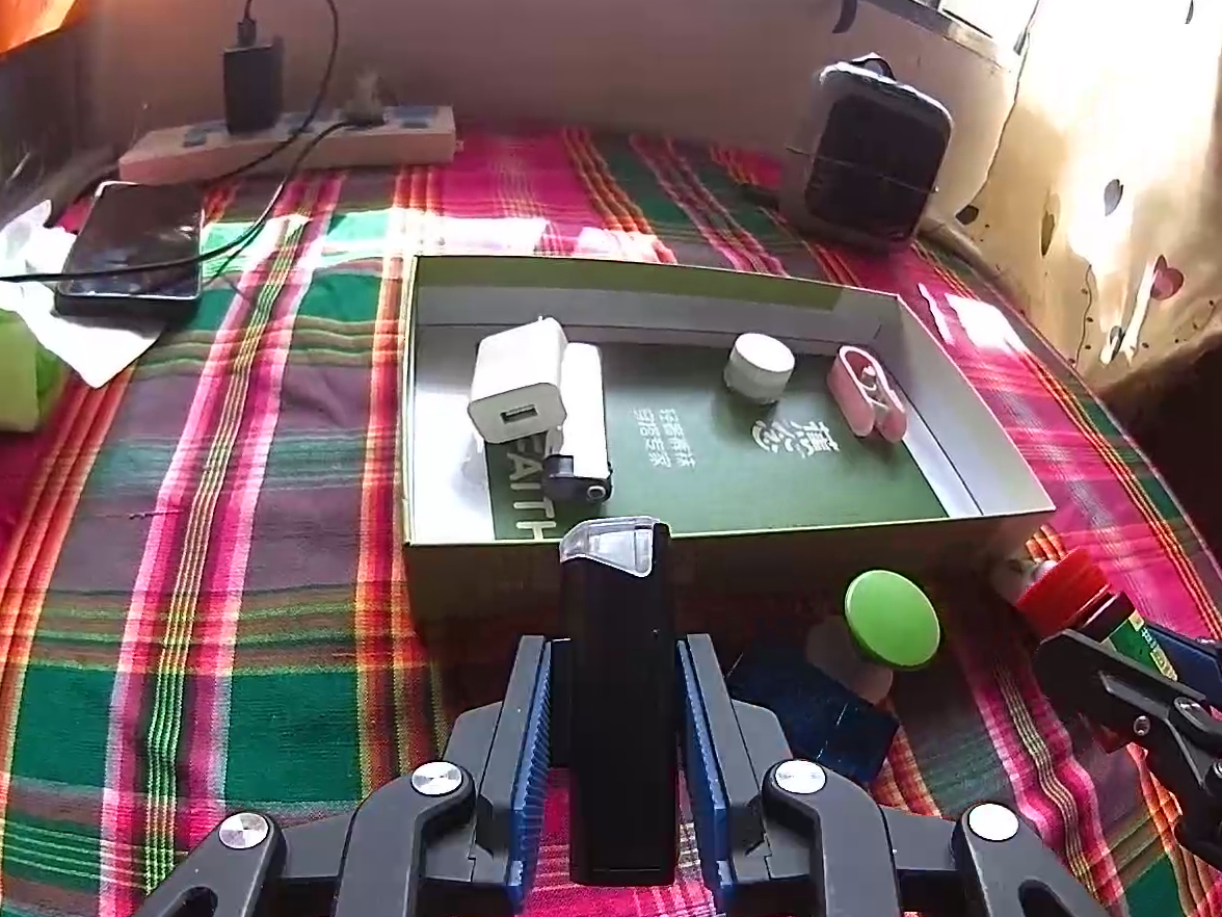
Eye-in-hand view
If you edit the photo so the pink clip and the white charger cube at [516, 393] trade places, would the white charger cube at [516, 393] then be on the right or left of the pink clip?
right
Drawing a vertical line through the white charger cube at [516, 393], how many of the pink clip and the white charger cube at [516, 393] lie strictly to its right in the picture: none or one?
one
